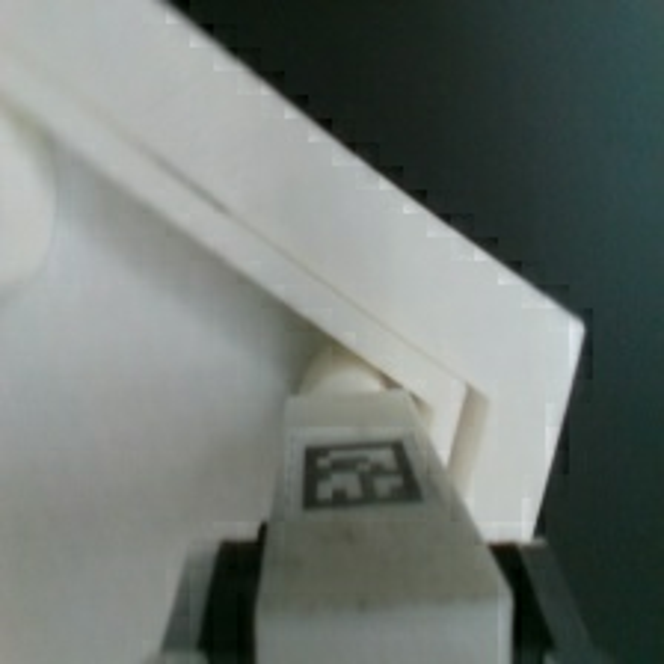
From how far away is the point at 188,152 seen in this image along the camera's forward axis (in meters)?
0.120

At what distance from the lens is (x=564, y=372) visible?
127 mm

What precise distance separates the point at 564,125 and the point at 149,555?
158mm

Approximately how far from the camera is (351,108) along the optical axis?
0.148 metres

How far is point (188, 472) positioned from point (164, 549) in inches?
0.69

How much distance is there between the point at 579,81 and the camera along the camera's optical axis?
0.488ft

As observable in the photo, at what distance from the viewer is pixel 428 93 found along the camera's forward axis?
0.485 feet

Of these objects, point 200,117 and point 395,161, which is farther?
point 395,161

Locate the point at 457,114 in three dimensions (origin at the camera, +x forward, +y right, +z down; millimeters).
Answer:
(149, 38, -38)

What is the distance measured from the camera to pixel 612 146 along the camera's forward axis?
0.494 feet

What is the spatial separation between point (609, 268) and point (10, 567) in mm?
208

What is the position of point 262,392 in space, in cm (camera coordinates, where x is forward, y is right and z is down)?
(15.4, -2.5, 1.2)

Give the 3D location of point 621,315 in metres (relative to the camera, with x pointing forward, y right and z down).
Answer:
(0.155, 0.094, -0.002)

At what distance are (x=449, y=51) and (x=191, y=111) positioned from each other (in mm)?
79

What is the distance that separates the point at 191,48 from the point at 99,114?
25mm

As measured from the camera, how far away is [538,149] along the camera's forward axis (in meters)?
0.150

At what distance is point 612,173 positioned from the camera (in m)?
0.151

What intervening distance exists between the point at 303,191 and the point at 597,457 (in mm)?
113

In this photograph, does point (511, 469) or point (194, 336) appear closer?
point (511, 469)

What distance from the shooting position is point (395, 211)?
122 millimetres

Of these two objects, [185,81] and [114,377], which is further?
[114,377]
